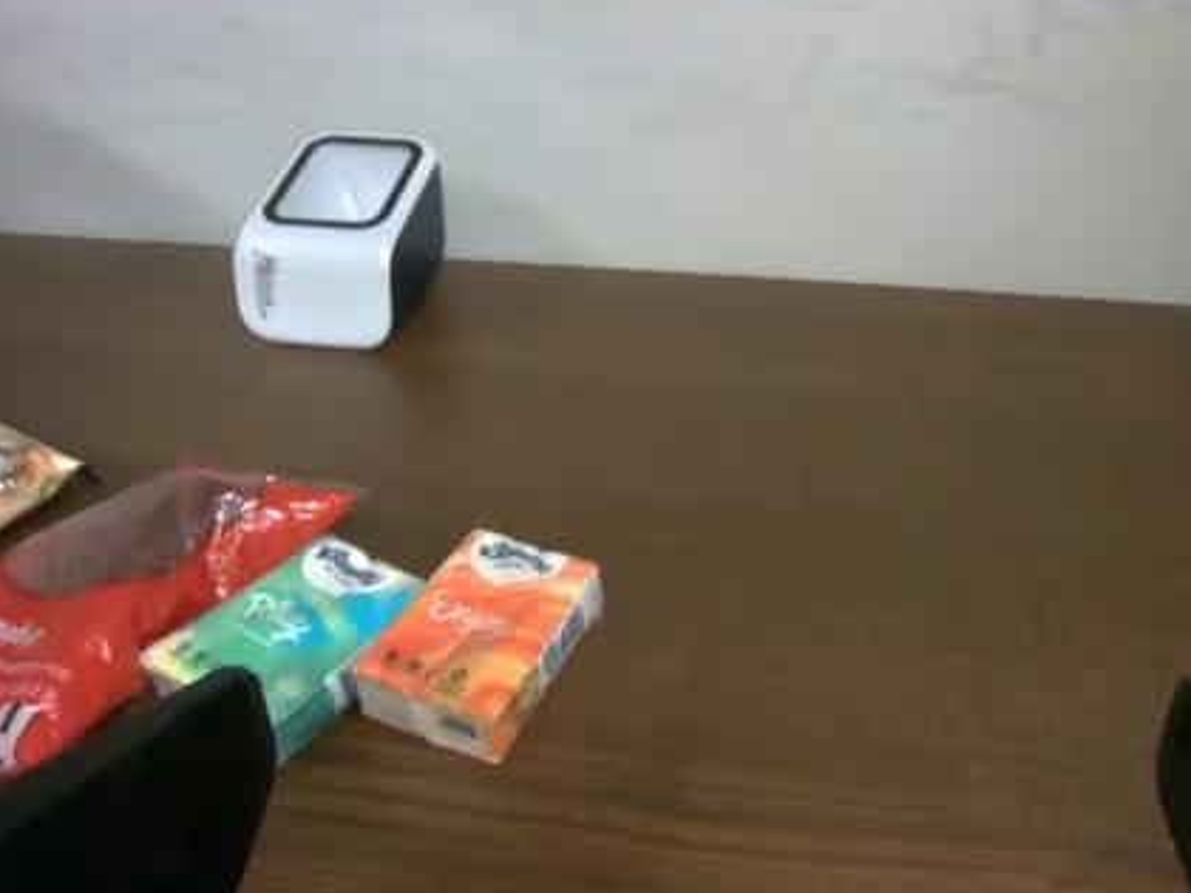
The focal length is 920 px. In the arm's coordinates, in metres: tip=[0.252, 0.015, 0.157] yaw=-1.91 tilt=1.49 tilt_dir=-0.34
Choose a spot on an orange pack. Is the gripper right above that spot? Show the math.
Orange pack: pixel (457, 670)
Going straight down, the gripper lands: below the picture
Offset right in the picture: about -0.074 m
Offset up in the picture: about 0.136 m
Picture right, in the arm's axes = (cos(yaw), sin(yaw)) = (cos(-1.91), sin(-1.91)) = (-0.333, -0.943)
Picture up, in the arm's axes = (-sin(yaw), cos(yaw)) = (0.943, -0.333)
Move = offset right * picture right + offset up * picture up = -0.074 * (-0.333, -0.943) + 0.136 * (0.943, -0.333) = (0.153, 0.024) m
Goal = tip + move = (0.252, 0.015) + (0.153, 0.024) = (0.405, 0.039) m
Distance to move = sqrt(0.153^2 + 0.024^2) = 0.155 m
Lined up (within 0.02 m)? 0.155 >= 0.02, so no
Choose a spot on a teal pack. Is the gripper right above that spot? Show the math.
Teal pack: pixel (296, 627)
Going straight down, the gripper lands: below the picture
Offset right in the picture: about -0.128 m
Offset up in the picture: about 0.150 m
Picture right, in the arm's axes = (cos(yaw), sin(yaw)) = (cos(-1.91), sin(-1.91)) = (-0.333, -0.943)
Picture up, in the arm's axes = (-sin(yaw), cos(yaw)) = (0.943, -0.333)
Move = offset right * picture right + offset up * picture up = -0.128 * (-0.333, -0.943) + 0.150 * (0.943, -0.333) = (0.184, 0.071) m
Goal = tip + move = (0.252, 0.015) + (0.184, 0.071) = (0.436, 0.086) m
Distance to move = sqrt(0.184^2 + 0.071^2) = 0.197 m
Lined up (within 0.02 m)? 0.197 >= 0.02, so no
